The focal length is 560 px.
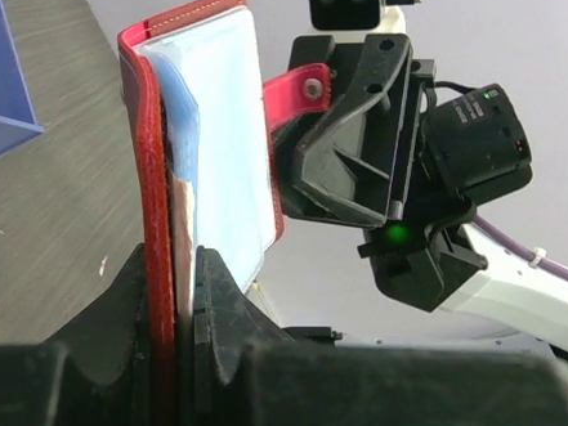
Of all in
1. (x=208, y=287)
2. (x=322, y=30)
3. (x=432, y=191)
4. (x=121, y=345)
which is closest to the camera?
(x=121, y=345)

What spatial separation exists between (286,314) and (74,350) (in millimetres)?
834

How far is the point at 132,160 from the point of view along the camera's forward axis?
0.641 meters

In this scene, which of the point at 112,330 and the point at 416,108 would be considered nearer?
the point at 112,330

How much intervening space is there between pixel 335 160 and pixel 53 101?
378 mm

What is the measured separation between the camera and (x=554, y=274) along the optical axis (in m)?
0.470

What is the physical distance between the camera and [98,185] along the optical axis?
21.62 inches

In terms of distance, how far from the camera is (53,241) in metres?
0.448

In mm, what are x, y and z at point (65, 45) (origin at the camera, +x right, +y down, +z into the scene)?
(-245, -189, 587)

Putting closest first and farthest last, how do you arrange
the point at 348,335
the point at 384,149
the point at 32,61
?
the point at 384,149 < the point at 32,61 < the point at 348,335

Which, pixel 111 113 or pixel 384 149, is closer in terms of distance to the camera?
pixel 384 149

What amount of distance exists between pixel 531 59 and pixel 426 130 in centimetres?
42.7

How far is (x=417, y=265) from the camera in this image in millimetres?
398

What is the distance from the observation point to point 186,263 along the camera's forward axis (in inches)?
4.03

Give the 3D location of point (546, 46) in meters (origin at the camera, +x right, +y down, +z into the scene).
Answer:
(0.306, -0.198, 0.714)

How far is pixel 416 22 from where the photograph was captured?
704 millimetres

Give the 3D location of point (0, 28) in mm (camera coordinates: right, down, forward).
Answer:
(-204, -134, 368)

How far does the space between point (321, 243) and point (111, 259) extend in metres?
0.387

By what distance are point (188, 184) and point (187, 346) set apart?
0.104 feet

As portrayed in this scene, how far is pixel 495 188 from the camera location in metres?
0.387

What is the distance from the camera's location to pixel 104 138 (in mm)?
597

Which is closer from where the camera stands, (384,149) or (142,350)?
(142,350)
